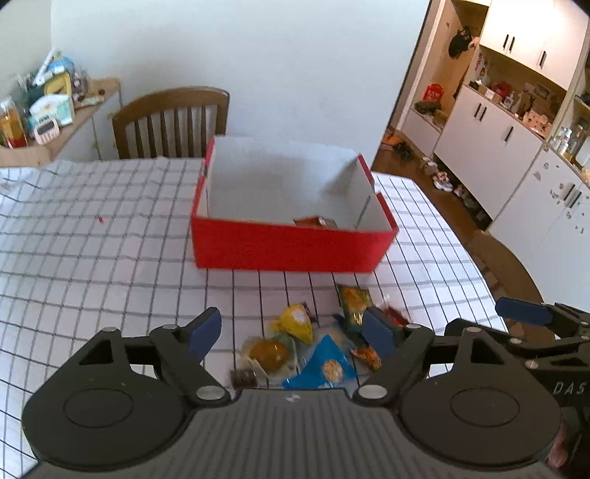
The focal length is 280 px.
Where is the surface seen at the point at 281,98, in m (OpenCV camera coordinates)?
(-0.047, -0.648, 1.100)

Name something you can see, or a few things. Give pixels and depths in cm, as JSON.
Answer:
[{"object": "blue packet", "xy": [321, 365], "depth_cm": 29.1}, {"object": "checked tablecloth", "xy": [92, 240], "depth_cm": 38.1}]

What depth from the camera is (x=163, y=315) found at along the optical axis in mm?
331

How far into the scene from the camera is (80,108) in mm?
661

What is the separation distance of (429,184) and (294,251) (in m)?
2.417

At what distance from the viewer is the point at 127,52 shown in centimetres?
75.9

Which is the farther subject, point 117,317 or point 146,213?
point 146,213

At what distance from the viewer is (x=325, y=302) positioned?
395 millimetres

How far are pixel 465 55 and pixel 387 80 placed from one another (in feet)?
6.824

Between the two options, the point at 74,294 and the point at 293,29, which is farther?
the point at 293,29

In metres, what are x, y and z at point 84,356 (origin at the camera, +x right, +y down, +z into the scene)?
(-0.067, 0.036, 0.065)

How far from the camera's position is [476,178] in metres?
1.940

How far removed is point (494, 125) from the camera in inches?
64.41

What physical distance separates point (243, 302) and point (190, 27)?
1056mm

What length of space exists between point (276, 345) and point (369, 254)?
0.191 metres

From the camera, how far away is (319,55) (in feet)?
3.152

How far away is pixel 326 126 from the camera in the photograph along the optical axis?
1.248m

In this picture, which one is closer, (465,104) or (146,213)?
(146,213)
